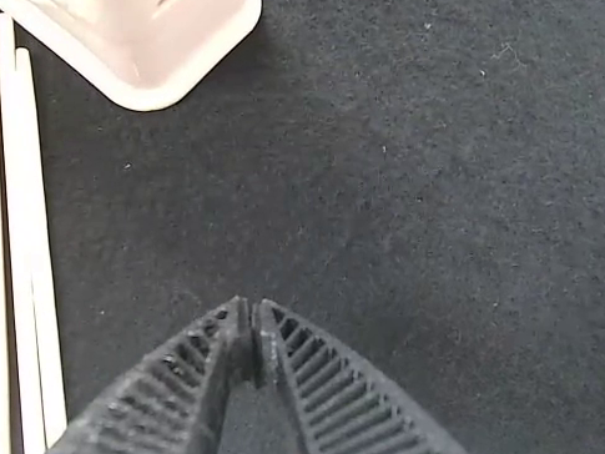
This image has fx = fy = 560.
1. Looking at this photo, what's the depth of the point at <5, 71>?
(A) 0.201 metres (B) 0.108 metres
A
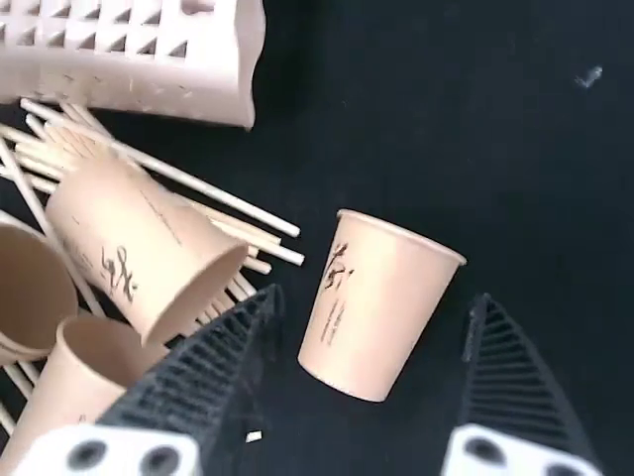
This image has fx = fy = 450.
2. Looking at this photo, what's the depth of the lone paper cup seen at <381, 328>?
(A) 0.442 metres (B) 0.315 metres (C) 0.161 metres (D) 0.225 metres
D
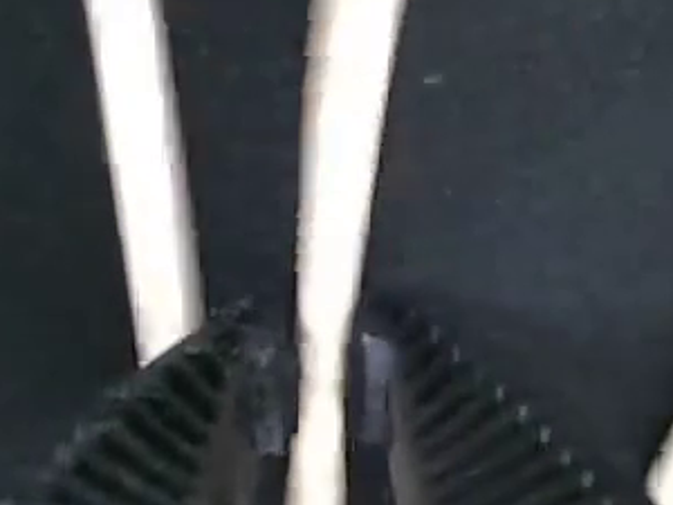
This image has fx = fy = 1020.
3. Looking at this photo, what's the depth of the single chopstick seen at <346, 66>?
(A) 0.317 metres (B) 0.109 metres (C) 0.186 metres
B
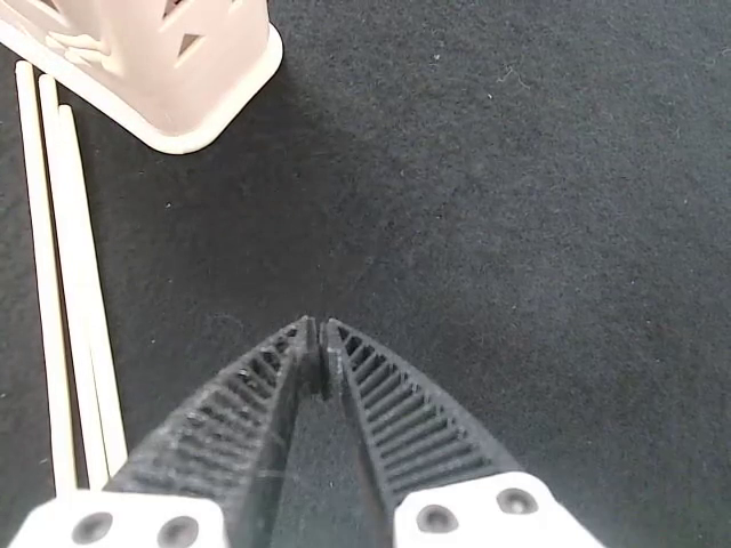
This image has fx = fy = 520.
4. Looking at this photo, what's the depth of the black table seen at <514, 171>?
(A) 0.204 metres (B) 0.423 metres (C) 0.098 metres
A
